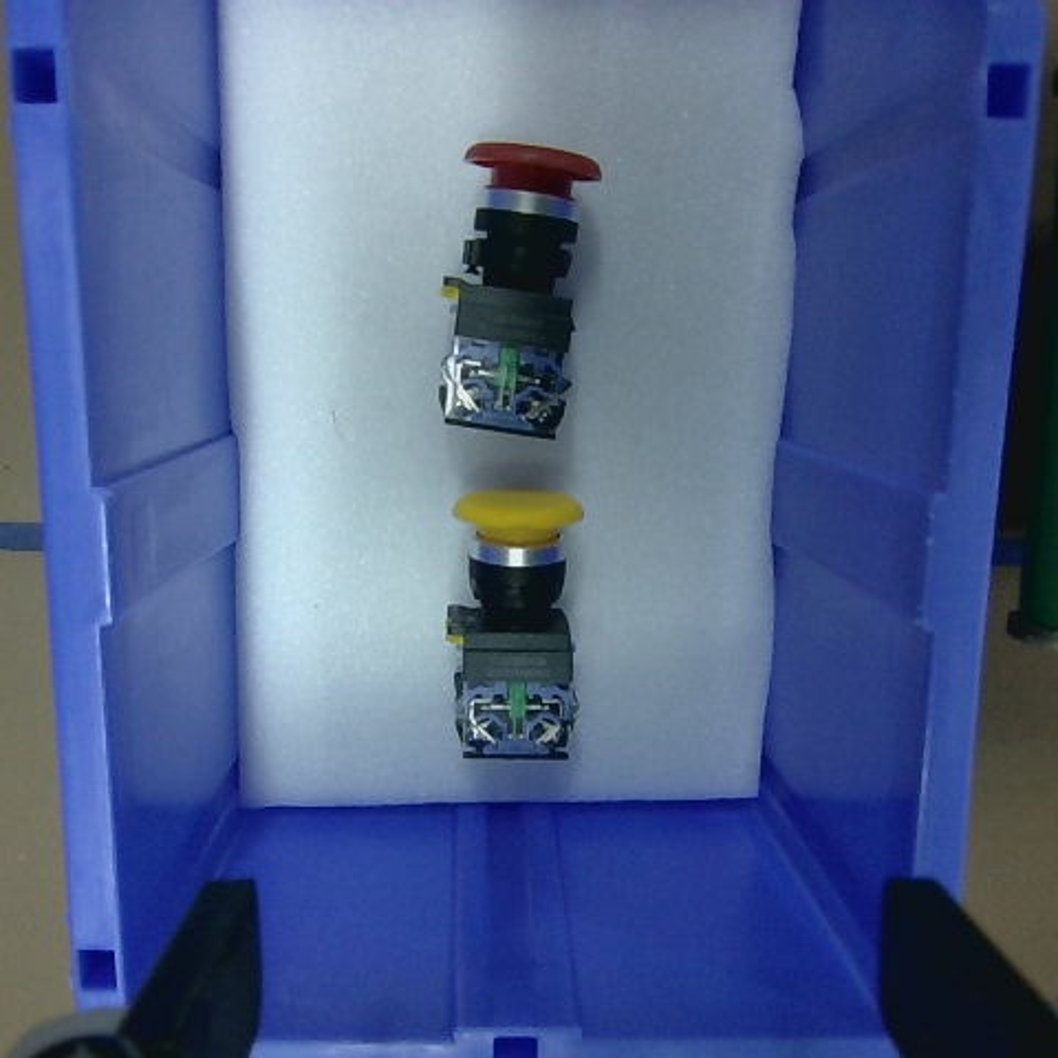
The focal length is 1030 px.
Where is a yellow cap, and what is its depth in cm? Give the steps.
Pixel: (510, 516)
Endpoints: (457, 517), (583, 517)
Apparent size = 583 - 457 = 126 px
Physical size ≈ 3.7 cm
Depth = focal length * physical size / apparent size = 1030 * 3.7 / 126 = 30.2 cm
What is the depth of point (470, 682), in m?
0.30
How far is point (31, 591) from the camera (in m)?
0.35
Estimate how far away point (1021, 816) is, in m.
0.38
